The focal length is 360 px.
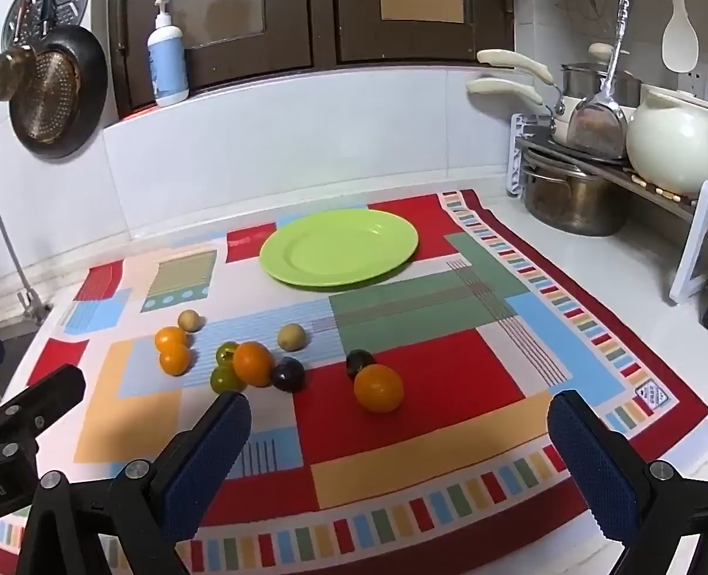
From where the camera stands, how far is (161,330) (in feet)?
1.14

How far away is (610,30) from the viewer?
0.36 metres

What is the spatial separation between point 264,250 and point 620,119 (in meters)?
0.53

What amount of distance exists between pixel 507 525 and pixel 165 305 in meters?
0.45

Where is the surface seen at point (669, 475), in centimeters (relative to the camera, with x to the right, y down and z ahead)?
(6.8, 4.3, 4.9)

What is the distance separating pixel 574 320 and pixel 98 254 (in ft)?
2.39

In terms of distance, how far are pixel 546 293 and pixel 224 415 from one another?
0.38m

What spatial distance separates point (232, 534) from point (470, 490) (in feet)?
0.54

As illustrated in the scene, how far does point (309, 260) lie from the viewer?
0.48 meters

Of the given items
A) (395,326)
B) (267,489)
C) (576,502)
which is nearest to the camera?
(576,502)

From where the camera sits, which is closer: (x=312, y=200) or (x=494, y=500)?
(x=494, y=500)

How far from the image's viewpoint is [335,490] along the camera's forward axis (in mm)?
222

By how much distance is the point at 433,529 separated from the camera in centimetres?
18.8

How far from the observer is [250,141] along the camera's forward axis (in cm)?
51.6

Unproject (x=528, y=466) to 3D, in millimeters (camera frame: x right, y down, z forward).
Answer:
(119, 129, 212)

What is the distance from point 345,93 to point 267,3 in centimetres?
22.1

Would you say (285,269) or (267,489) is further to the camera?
(285,269)

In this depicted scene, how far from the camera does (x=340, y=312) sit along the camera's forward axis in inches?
15.37

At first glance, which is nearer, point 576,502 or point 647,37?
point 576,502

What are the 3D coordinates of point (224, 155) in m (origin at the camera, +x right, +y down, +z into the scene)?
(-0.209, -0.205, 0.519)

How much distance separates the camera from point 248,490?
22.5 centimetres

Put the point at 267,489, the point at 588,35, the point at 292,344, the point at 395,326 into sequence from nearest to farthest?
the point at 267,489 < the point at 292,344 < the point at 395,326 < the point at 588,35

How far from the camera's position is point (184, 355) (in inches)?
12.95
